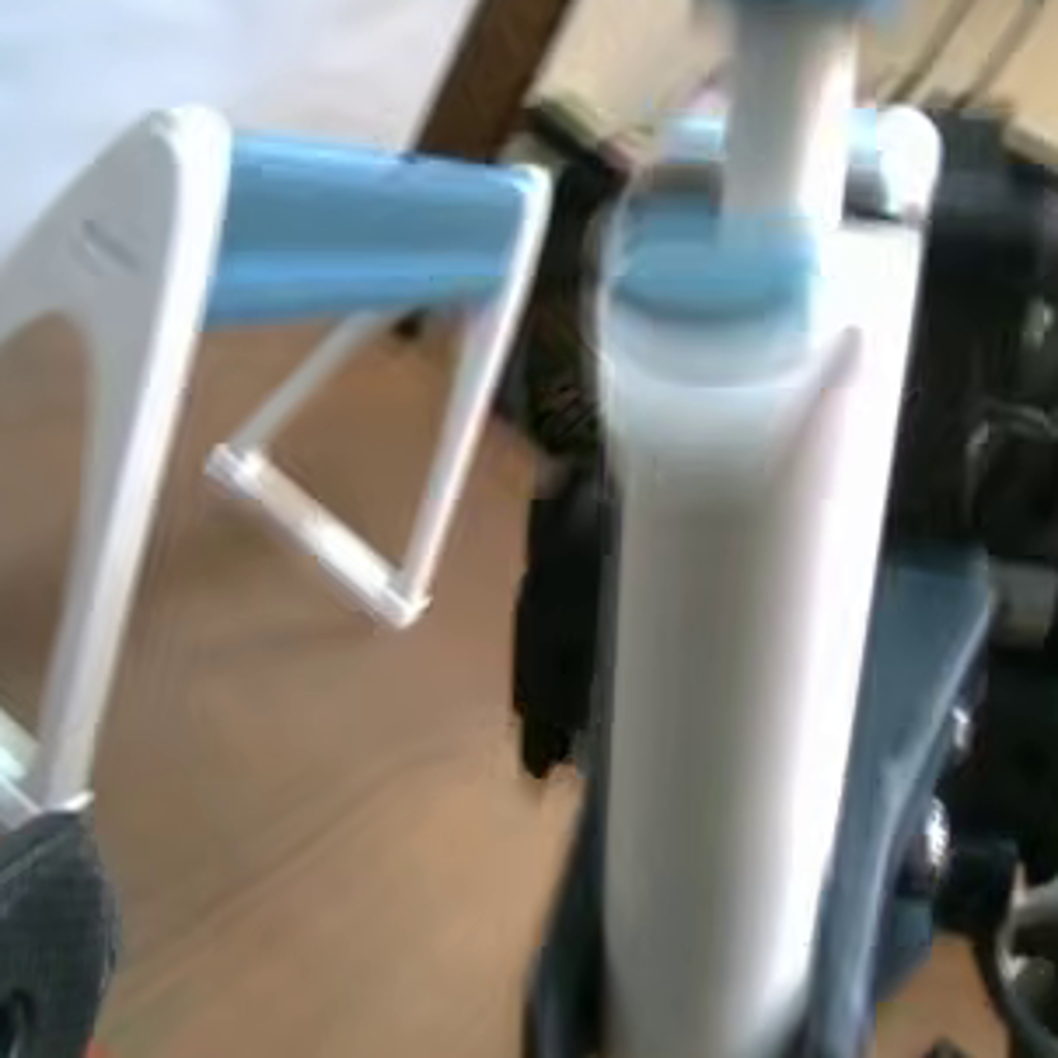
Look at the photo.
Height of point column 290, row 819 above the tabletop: 0.000 m
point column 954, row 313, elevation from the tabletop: 0.383 m
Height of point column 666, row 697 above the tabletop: 0.345 m
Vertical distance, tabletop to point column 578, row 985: 0.308 m
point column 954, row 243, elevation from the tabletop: 0.391 m
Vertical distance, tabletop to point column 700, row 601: 0.355 m
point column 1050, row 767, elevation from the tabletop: 0.334 m
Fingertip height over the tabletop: 0.335 m
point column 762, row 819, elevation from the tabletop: 0.339 m
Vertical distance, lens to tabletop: 0.394 m
